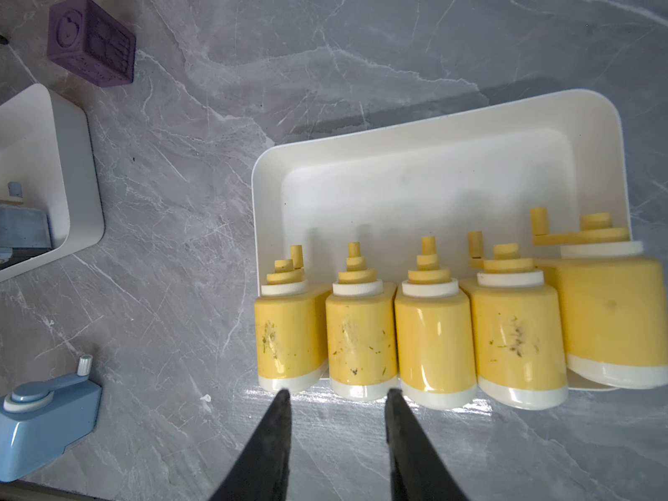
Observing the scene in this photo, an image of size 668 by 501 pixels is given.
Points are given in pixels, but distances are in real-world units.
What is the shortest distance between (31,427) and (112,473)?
0.111m

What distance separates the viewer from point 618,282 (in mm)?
140

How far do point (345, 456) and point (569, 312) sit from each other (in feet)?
0.732

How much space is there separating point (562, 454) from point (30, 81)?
73.8cm

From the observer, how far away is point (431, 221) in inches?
9.64

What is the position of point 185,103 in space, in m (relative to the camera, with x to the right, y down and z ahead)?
(-0.171, -0.158, 0.325)

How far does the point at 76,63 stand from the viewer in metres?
0.316

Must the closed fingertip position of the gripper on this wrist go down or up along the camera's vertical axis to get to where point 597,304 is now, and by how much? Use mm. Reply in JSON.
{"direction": "up", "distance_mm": 22}

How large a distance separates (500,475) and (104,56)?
21.77 inches

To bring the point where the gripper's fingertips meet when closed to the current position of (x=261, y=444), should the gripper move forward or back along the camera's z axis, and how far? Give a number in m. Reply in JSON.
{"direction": "back", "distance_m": 0.025}

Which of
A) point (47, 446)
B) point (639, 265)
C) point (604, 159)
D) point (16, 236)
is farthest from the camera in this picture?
point (16, 236)

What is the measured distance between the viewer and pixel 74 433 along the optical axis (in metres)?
0.331

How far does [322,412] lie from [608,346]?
8.87 inches

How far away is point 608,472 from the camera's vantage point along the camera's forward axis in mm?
211

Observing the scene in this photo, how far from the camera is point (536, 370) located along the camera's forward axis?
0.149 m

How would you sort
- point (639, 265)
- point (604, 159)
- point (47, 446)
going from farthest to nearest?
point (47, 446) > point (604, 159) > point (639, 265)

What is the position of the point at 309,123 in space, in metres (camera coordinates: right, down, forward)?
(-0.024, -0.120, 0.281)

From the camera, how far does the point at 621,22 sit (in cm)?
20.9

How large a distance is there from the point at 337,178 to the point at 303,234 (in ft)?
0.198

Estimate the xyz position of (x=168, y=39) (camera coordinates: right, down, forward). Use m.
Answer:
(-0.196, -0.234, 0.333)

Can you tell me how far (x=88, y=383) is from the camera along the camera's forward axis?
0.350 m

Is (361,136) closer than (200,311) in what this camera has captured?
Yes

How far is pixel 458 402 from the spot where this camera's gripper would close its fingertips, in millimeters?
104

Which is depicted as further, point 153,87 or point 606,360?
point 153,87

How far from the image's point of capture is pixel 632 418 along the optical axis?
20.7 centimetres

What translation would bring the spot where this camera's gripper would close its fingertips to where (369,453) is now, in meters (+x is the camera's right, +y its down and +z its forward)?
(0.031, 0.126, 0.167)

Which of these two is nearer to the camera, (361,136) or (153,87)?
(361,136)
